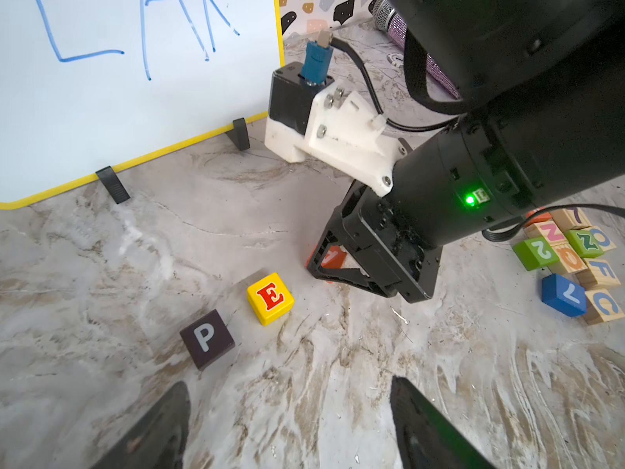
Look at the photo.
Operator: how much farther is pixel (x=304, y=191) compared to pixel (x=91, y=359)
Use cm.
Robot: 12.0 centimeters
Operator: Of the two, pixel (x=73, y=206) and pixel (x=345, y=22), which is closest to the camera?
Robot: pixel (x=73, y=206)
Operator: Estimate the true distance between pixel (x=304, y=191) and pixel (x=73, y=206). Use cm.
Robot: 22.1 centimeters
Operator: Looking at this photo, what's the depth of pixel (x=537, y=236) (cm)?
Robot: 32.2 centimeters
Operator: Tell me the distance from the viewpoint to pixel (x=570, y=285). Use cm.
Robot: 28.6 centimeters
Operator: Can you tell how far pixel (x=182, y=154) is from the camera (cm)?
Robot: 28.2 centimeters
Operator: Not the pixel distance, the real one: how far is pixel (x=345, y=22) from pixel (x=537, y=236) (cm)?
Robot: 50.6 centimeters
